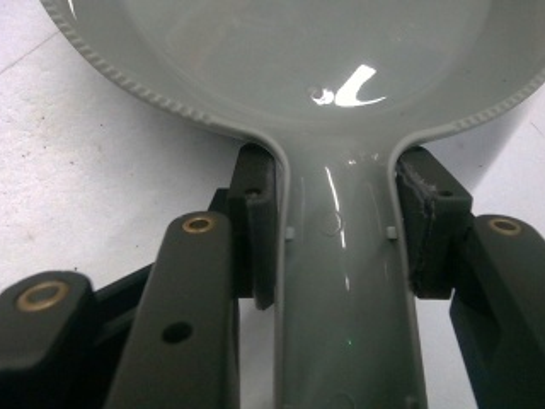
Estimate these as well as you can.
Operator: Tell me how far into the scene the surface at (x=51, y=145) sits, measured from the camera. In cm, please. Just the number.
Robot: 12.5
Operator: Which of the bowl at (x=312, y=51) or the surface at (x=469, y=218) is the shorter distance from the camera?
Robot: surface at (x=469, y=218)
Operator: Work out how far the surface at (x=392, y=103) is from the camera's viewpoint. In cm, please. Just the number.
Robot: 12.2
